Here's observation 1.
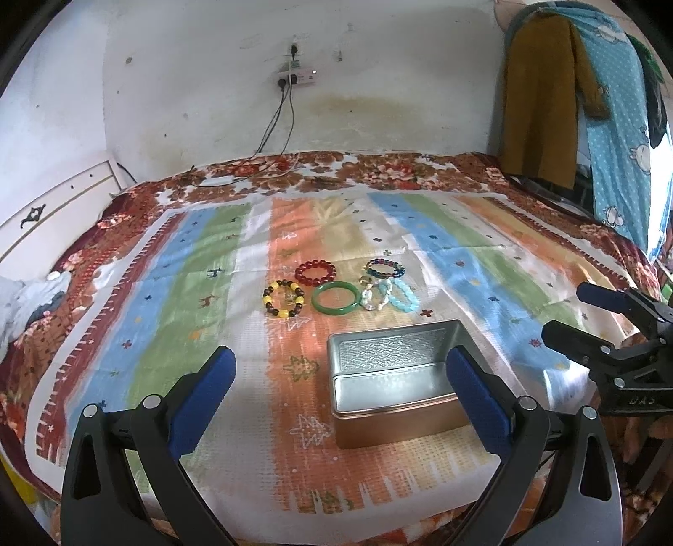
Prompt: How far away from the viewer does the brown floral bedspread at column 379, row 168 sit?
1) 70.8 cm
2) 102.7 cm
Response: 2)

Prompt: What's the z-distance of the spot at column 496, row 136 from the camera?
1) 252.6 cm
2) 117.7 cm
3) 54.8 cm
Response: 2)

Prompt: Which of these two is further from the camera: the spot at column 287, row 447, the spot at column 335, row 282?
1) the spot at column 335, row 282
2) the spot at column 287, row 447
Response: 1)

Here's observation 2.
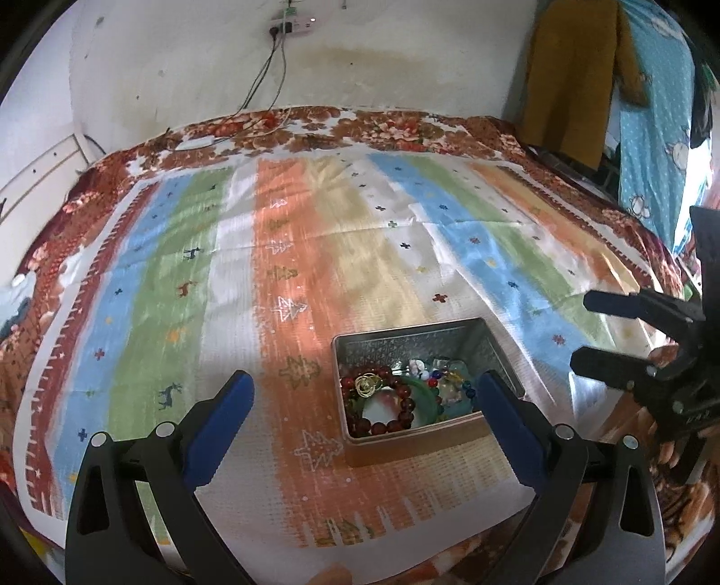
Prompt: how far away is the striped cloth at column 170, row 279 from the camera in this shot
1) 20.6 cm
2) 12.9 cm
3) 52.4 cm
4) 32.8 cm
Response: 4)

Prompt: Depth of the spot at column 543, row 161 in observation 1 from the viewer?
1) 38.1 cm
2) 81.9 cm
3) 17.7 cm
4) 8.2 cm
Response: 2)

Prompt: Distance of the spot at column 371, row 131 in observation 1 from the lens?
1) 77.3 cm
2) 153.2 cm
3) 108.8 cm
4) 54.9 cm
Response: 3)

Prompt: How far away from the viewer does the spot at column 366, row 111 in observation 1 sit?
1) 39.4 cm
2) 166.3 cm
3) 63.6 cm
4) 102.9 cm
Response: 4)

